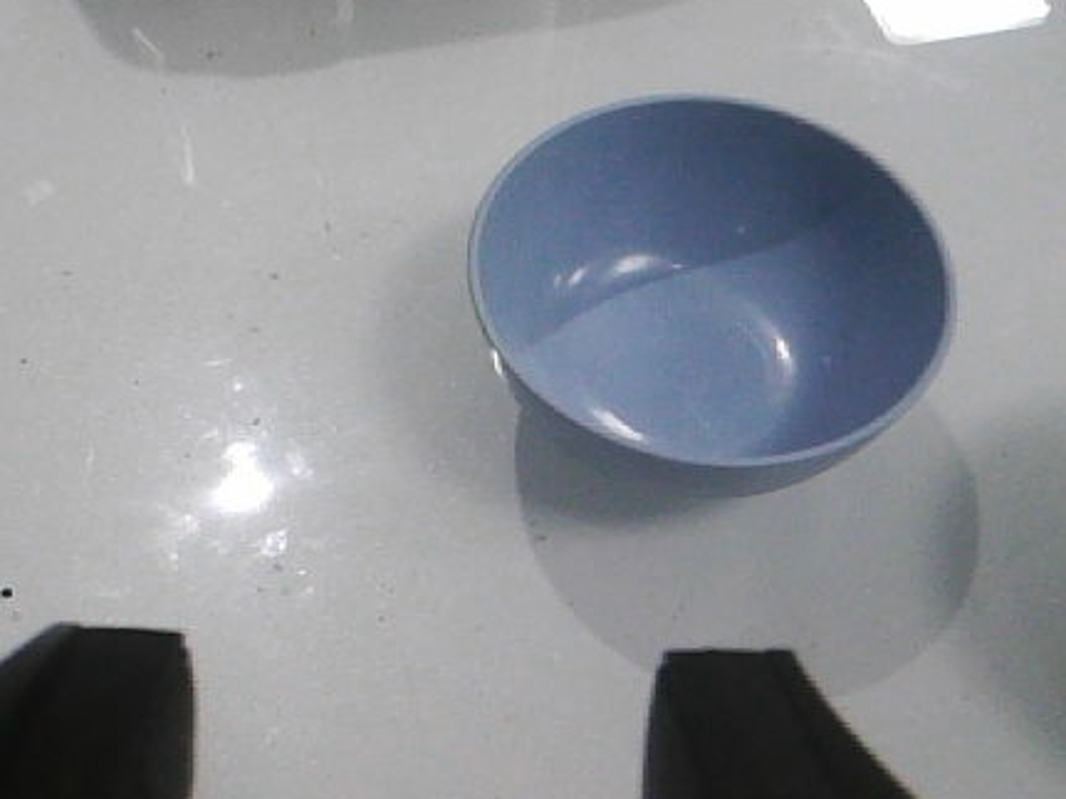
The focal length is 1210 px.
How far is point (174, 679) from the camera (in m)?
0.107
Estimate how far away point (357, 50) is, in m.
0.470
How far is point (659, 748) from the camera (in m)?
0.107
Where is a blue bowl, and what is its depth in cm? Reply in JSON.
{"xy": [708, 280], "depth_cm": 39.7}
